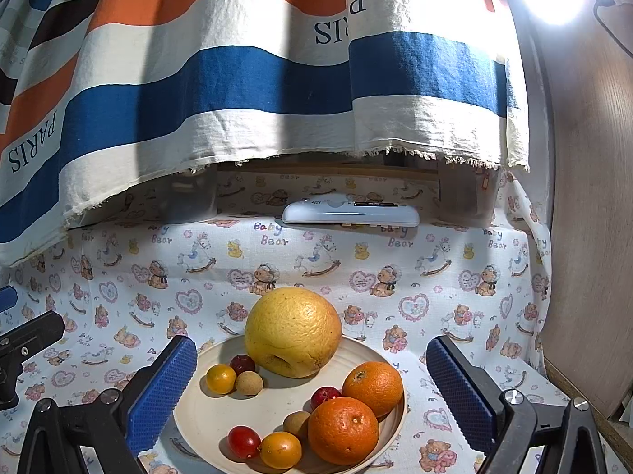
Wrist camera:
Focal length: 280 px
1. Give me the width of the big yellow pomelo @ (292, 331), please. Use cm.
8.5cm
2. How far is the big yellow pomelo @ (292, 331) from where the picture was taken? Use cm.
22.2cm
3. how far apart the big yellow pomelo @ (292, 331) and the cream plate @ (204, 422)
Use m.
0.110m
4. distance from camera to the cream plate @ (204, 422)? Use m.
0.186m
